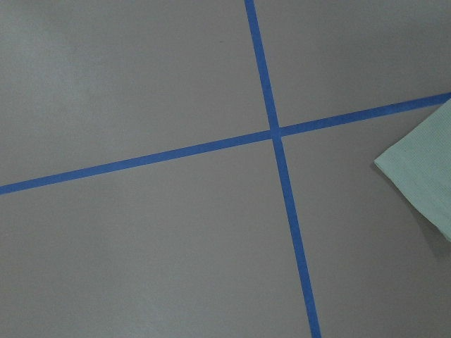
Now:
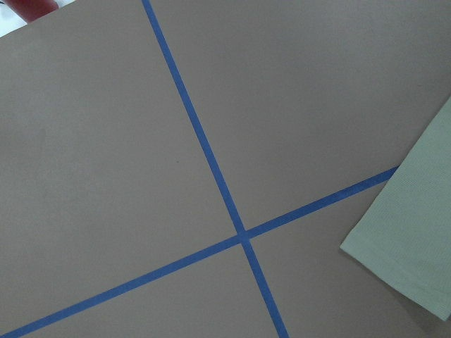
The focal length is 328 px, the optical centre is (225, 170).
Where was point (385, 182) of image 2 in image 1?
[438, 106]
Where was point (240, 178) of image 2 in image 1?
[286, 72]
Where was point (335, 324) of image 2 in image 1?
[348, 233]
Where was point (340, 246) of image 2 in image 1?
[374, 160]
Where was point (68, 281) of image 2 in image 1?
[91, 143]
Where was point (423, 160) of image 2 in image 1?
out of view
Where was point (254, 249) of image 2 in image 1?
[283, 147]
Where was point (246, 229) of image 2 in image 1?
[280, 126]
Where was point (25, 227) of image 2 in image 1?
[53, 83]
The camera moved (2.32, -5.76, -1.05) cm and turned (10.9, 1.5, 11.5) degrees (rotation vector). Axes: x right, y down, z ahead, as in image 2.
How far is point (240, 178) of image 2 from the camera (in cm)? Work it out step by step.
Match in image 1: (286, 72)
Lens distortion: small
Without the rotation = (286, 72) rotated by (-10.9, -1.5, -11.5) degrees = (261, 128)
Parallax in y = 128 - 178 = -50 px
Pixels from centre = 128 - 170 = -42 px
Depth = (focal length · move down - pixels from centre · move ahead) / parallax = (328 · (-5.76) - (-42) · (-1.05)) / (-50) = (-1889.28 - 44.1) / (-50) = -1933.38 / (-50) = 38.7 cm
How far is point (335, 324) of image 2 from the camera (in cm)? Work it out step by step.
Match in image 1: (348, 233)
Lens distortion: small
Without the rotation = (348, 233) rotated by (-10.9, -1.5, -11.5) degrees = (361, 273)
Parallax in y = 273 - 324 = -51 px
Pixels from centre = 273 - 170 = 103 px
Depth = (focal length · move down - pixels from centre · move ahead) / parallax = (328 · (-5.76) - 103 · (-1.05)) / (-51) = (-1889.28 - (-108.15)) / (-51) = -1781.13 / (-51) = 34.9 cm
